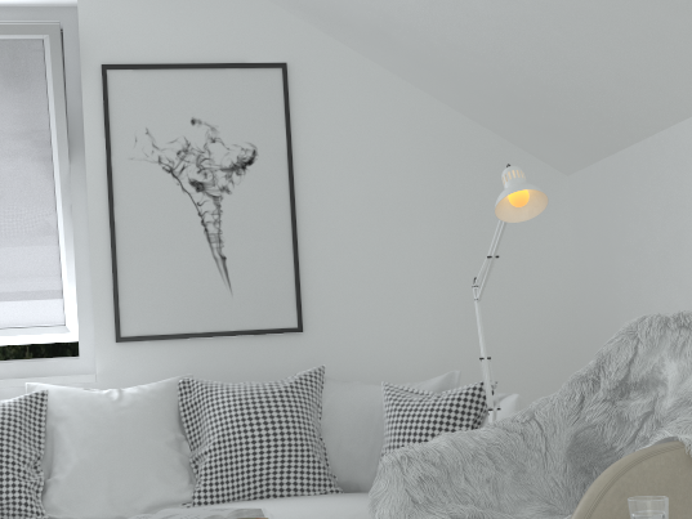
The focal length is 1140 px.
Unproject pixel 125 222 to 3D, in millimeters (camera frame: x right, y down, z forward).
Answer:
(-844, -142, 4386)

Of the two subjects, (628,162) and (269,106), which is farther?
(269,106)

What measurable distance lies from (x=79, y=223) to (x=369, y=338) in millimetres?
1226

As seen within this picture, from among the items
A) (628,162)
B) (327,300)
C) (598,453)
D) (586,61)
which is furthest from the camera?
(327,300)

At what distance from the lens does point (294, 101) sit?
15.0 ft

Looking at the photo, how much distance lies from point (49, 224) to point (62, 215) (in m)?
0.08

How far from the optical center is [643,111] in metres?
3.86

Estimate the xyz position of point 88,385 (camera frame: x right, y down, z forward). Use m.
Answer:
(-0.97, 0.48, 4.30)

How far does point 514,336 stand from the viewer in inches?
183

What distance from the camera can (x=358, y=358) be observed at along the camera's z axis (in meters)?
4.51

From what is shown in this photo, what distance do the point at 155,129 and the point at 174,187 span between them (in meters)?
0.24

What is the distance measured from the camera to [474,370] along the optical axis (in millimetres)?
4594

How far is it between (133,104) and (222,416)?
1327 mm

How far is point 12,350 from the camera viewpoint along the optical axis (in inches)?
333

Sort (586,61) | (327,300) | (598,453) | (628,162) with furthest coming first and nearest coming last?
(327,300)
(628,162)
(586,61)
(598,453)

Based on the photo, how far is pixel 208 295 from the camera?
441 centimetres

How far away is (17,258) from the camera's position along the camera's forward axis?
15.3ft

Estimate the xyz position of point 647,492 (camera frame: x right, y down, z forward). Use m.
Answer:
(0.61, 0.47, 2.28)

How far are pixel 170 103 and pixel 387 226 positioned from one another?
0.98m

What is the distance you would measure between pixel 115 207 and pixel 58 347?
4417 millimetres

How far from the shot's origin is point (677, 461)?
7.67 ft

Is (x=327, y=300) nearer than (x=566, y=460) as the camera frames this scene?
No

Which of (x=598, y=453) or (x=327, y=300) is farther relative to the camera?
(x=327, y=300)
